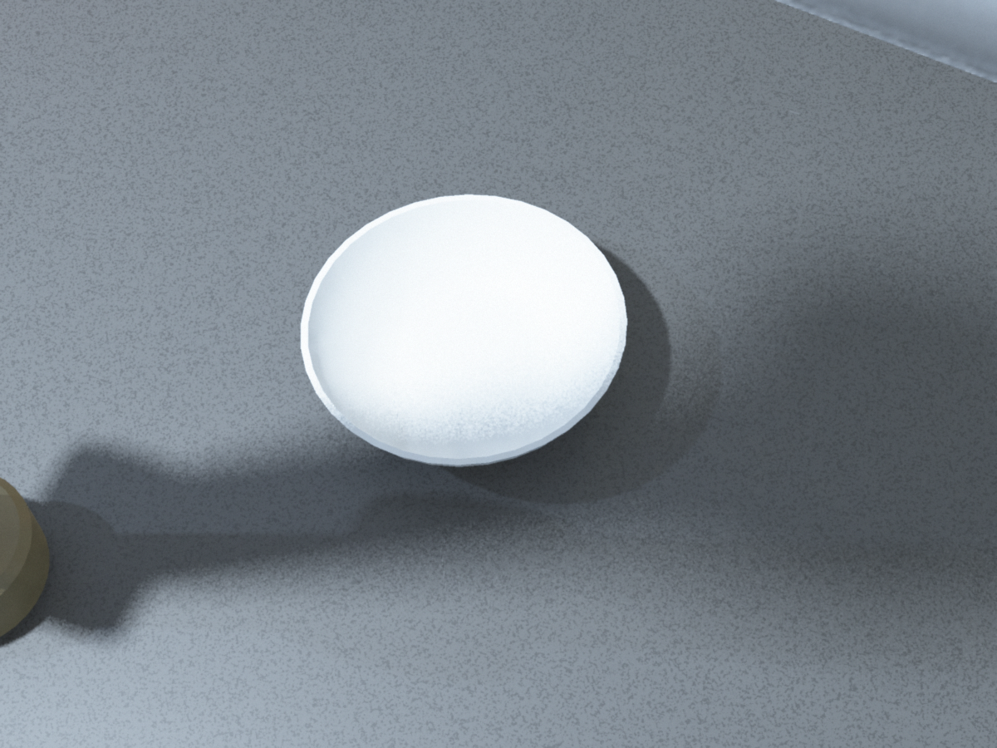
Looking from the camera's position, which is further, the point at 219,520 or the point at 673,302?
the point at 673,302

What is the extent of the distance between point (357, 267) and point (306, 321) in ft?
0.142

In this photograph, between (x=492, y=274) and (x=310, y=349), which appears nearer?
(x=310, y=349)

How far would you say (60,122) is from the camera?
85.6 centimetres

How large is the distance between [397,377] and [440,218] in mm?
80

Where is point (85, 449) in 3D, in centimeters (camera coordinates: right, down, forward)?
(-18.8, 3.4, 74.8)

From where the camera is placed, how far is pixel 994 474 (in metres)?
0.720

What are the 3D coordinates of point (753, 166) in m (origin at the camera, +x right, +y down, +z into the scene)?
(0.127, -0.103, 0.819)

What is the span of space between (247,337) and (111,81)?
186 mm

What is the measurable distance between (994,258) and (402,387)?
11.33 inches

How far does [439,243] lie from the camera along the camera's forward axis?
2.554ft

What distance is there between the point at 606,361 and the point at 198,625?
0.210 meters

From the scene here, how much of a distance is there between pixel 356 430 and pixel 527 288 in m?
0.120

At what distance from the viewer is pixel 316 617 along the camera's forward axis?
69.7 cm

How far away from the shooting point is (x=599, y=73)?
857mm

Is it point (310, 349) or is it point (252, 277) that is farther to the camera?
point (252, 277)

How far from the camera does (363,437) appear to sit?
0.703 metres

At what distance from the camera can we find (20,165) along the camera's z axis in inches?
33.11

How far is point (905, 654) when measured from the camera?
677 millimetres

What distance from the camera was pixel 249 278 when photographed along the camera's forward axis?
0.796 metres

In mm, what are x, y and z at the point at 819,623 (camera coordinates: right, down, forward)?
(134, 104, 686)
